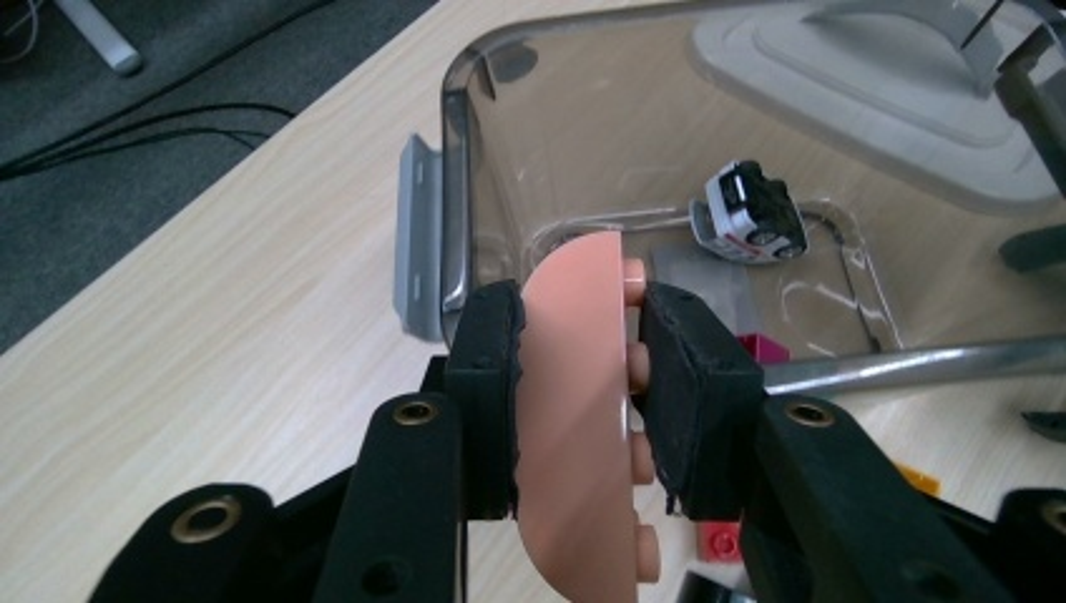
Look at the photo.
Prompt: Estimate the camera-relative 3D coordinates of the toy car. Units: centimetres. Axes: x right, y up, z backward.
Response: (10.5, 4.3, -26.2)

